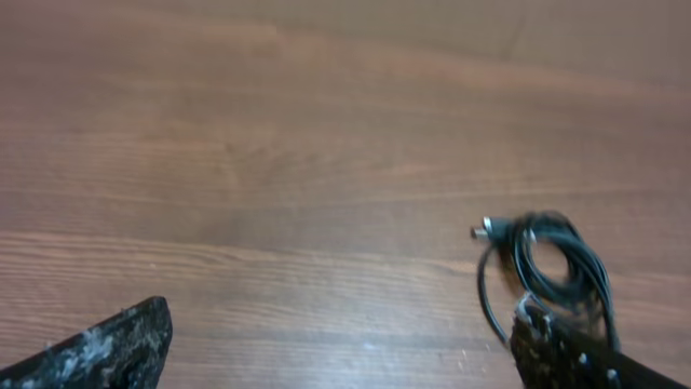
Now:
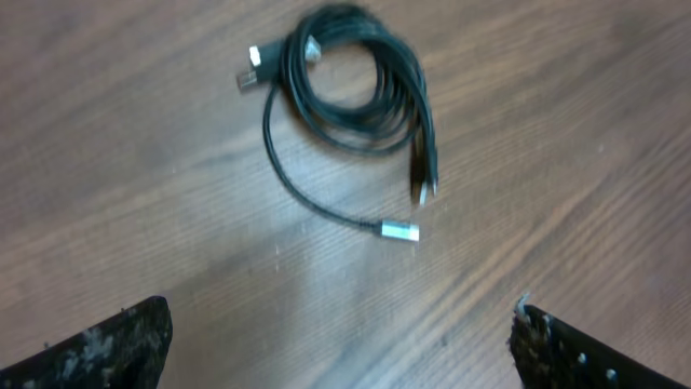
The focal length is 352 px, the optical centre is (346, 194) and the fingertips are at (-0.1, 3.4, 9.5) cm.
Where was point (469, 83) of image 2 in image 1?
[644, 310]
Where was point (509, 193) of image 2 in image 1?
out of view
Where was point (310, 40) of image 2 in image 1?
[531, 230]
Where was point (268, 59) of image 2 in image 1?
[495, 227]
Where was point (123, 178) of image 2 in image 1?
[383, 251]
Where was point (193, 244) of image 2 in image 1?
[408, 313]
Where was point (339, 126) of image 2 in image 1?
[553, 298]
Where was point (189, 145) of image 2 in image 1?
[428, 251]
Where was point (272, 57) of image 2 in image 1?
[499, 227]
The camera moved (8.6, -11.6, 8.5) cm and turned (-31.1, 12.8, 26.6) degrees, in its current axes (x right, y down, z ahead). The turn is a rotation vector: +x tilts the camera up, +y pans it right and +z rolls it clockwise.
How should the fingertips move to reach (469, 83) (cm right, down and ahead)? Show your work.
Same point in image 1: (644, 310)
Lens distortion: small
With the camera's turn undone = (644, 310) rotated by (31.1, -12.8, -26.6) degrees = (520, -1)
Parallax in y = -1 - 83 = -84 px
Pixels from centre = -1 - 194 = -195 px
Depth = (focal length · move down - pixels from centre · move ahead) / parallax = (352 · (-11.6) - (-195) · 8.5) / (-84) = (-4083.2 - (-1657.5)) / (-84) = -2425.7 / (-84) = 28.9 cm
Right of the camera = (x - centre x) · depth / focal length = (469 - 346) · 28.9 / 352 = 10.1 cm
Down from the camera = (y - centre y) · depth / focal length = (83 - 194) · 28.9 / 352 = -9.1 cm
Offset = (right, down, depth) - fingertips = (10.1, -9.1, 28.9) - (-0.1, 3.4, 9.5) = (10.2, -12.5, 19.4) cm
Between the fingers? no
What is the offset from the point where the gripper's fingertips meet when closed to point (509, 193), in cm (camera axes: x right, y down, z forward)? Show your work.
Same point in image 1: out of view, so can't triangulate
Estimated depth ≈ 28.0 cm
Right of the camera = (x - centre x) · depth / focal length = (509 - 346) · 28.0 / 352 = 13.0 cm
Down from the camera = (y - centre y) · depth / focal length = (193 - 194) · 28.0 / 352 = -0.1 cm
Offset = (right, down, depth) - fingertips = (13.0, -0.1, 28.0) - (-0.1, 3.4, 9.5) = (13.1, -3.5, 18.5) cm
Between the fingers? no
